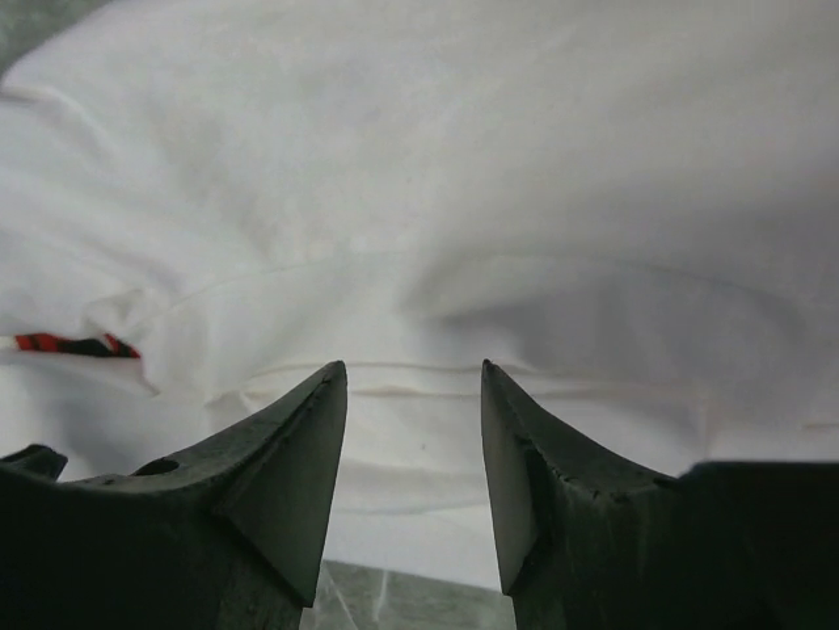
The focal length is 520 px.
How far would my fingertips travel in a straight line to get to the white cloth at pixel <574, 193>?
approx 69 millimetres

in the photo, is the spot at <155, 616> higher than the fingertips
no

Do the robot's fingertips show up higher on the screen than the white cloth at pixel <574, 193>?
no

